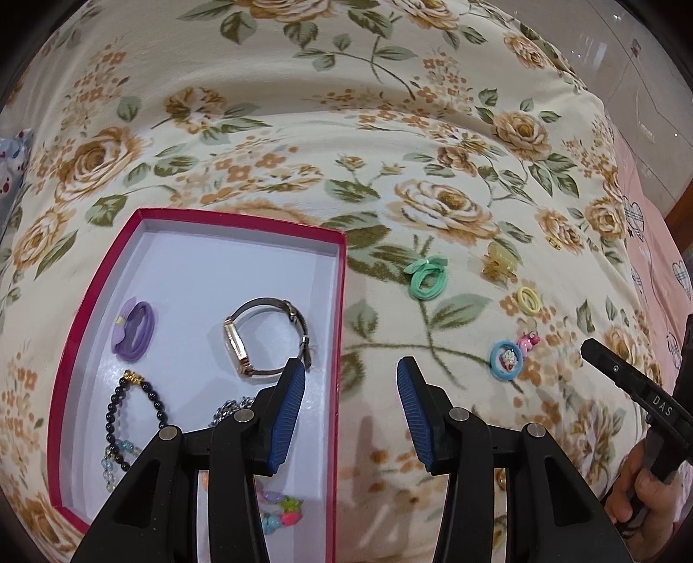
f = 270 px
<question>Please report the distance between the lens and point <433, 108>.</question>
<answer>40.8 cm.</answer>
<question>Calculate the distance from point <213, 221> to point <433, 108>.</question>
<answer>45.8 cm.</answer>
<question>Guess how far point <315, 145> is from the lens.</question>
<answer>33.2 cm.</answer>
<question>Quick one: depth of point <183, 186>?</question>
<answer>26.7 cm.</answer>
<question>Give me the depth of point <364, 436>.</question>
<answer>16.9 cm.</answer>
